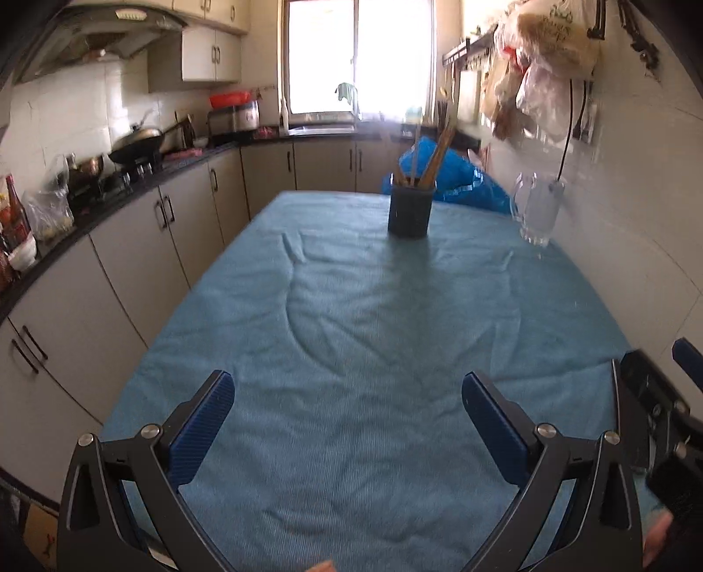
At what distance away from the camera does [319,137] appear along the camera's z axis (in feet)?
4.393

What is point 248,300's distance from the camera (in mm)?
327

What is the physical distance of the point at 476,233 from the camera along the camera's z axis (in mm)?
502

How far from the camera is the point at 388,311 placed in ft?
1.054

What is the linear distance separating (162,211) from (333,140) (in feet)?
3.201

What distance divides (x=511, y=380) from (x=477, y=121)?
61.74 inches

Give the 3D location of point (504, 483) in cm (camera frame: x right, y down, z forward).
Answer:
(12.8, 15.6, 15.4)

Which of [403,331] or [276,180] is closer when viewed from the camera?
[403,331]

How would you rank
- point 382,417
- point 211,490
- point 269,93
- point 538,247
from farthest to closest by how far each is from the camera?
point 269,93
point 538,247
point 382,417
point 211,490

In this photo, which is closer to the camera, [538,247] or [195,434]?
[195,434]

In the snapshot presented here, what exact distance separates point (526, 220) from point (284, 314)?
1.816 feet

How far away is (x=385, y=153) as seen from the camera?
1362mm

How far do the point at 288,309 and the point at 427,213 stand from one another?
0.957 feet

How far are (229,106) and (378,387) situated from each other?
1.678 m

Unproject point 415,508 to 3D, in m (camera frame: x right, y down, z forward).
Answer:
(0.049, 0.157, 0.149)

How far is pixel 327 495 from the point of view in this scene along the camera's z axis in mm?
158

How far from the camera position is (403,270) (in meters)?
0.390

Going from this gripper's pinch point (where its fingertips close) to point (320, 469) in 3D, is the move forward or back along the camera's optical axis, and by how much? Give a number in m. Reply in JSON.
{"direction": "forward", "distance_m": 0.045}

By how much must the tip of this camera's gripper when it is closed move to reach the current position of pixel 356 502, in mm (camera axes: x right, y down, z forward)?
(6, 116, 23)

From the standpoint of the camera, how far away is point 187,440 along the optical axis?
65 millimetres

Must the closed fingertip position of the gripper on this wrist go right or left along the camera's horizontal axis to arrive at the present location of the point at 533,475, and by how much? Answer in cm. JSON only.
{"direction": "right", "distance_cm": 4.7}

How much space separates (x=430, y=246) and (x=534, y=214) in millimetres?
288

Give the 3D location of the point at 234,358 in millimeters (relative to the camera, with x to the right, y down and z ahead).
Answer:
(-119, 66, 256)

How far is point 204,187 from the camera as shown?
113.7 centimetres

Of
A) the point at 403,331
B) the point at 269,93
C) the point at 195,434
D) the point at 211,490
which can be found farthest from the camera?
the point at 269,93

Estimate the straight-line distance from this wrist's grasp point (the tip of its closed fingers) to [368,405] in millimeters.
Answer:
115

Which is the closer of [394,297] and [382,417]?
[382,417]
